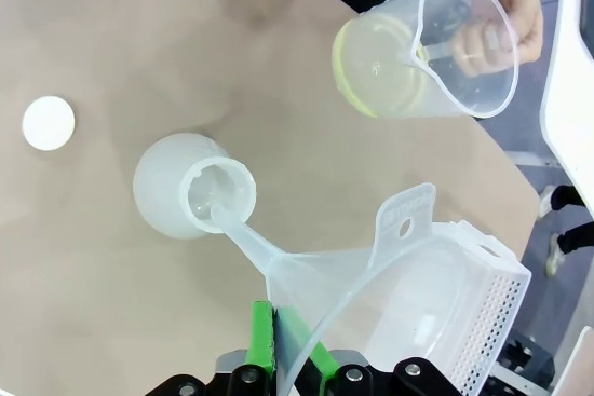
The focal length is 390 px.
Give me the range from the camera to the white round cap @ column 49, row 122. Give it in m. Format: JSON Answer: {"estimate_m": 0.325}
